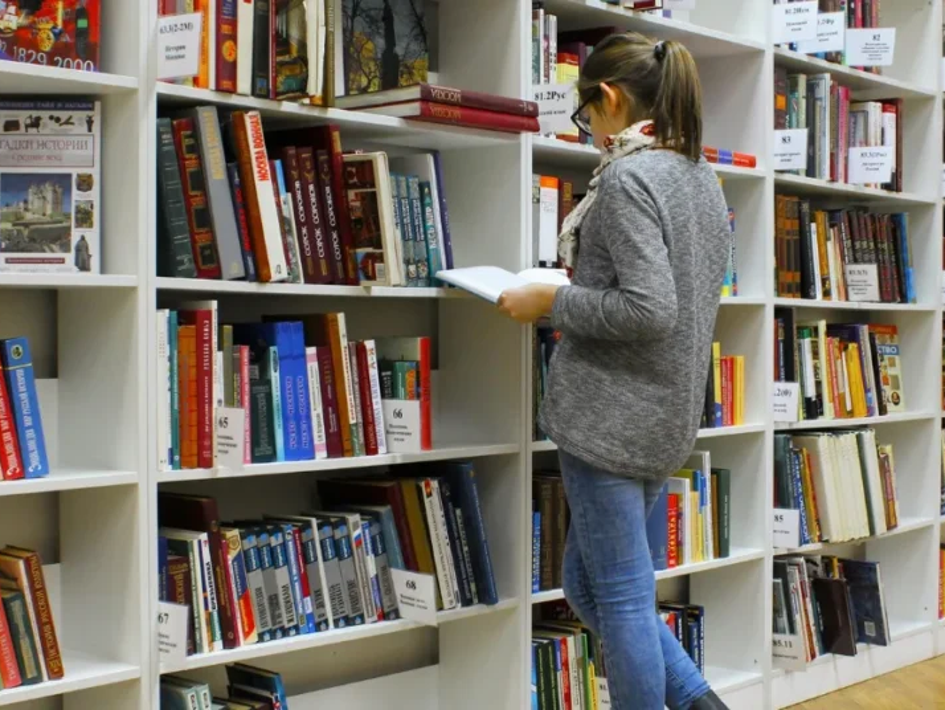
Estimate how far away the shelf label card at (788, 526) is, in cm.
343.8
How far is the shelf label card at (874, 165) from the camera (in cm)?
367.2
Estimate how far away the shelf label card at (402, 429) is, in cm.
253.7
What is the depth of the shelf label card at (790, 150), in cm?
337.1
